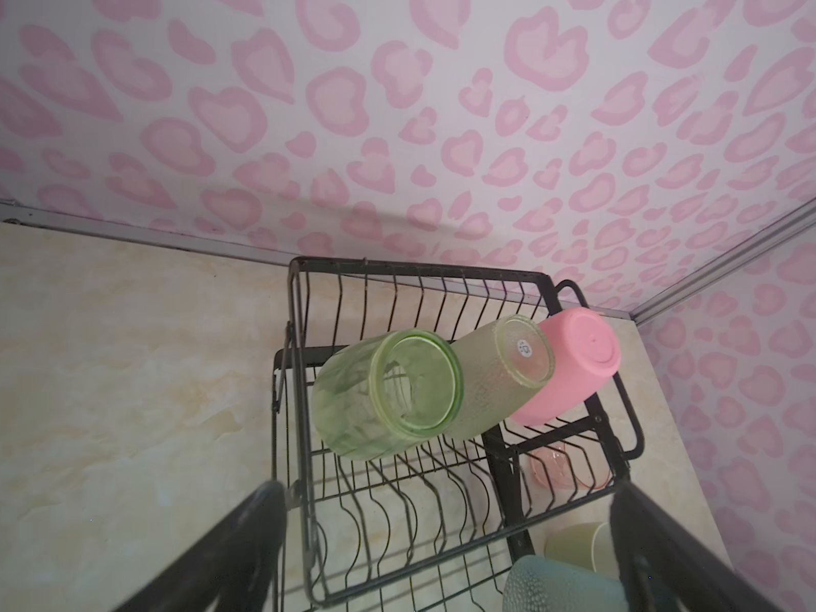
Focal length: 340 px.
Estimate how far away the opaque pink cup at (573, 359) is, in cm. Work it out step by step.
True size ≈ 9.2 cm
Opposite edges: (557, 416), (589, 309)
Size in pixels = √((589 - 557)² + (416 - 309)²) = 112 px
Distance from the camera = focal length · true size / size in pixels = 340 · 9.2 / 112 = 27.9 cm
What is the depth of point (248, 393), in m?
0.43
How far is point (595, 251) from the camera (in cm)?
65.9
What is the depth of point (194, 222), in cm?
48.5
